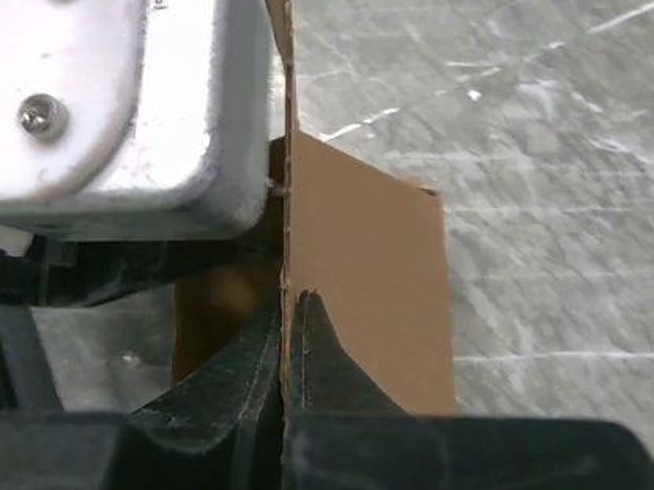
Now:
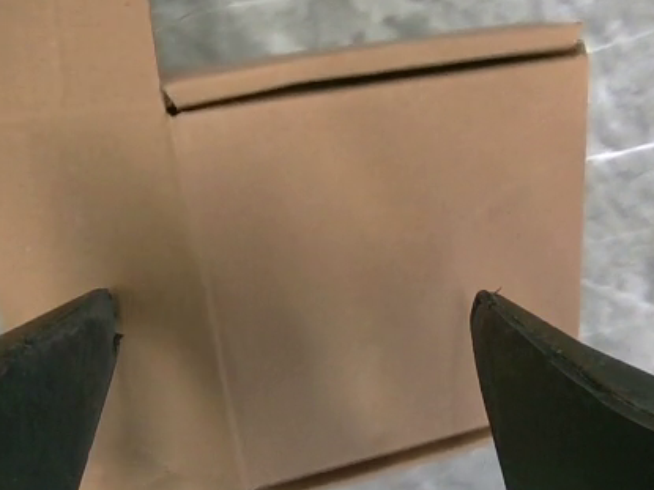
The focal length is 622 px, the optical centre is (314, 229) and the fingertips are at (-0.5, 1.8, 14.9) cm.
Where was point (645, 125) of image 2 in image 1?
[651, 337]
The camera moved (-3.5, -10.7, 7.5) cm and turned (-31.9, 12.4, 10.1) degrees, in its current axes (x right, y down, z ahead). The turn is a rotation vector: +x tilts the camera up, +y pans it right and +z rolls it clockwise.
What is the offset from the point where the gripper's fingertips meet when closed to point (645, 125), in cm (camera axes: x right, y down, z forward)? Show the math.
Match in image 1: (651, 337)
Lens distortion: small
Without the rotation = (651, 337) rotated by (31.9, -12.4, -10.1) degrees = (493, -67)
Parallax in y = -67 - 125 = -192 px
Pixels from centre = -67 - 229 = -296 px
Depth = (focal length * move down - pixels from centre * move ahead) / parallax = (622 * (-10.7) - (-296) * 7.5) / (-192) = (-6655.4 - (-2220)) / (-192) = -4435.4 / (-192) = 23.1 cm
Right of the camera = (x - centre x) * depth / focal length = (645 - 314) * 23.1 / 622 = 12.3 cm
Down from the camera = (y - centre y) * depth / focal length = (125 - 229) * 23.1 / 622 = -3.9 cm
Offset = (right, down, depth) - fingertips = (12.3, -3.9, 23.1) - (-0.5, 1.8, 14.9) = (12.8, -5.7, 8.2) cm
Between the fingers? no
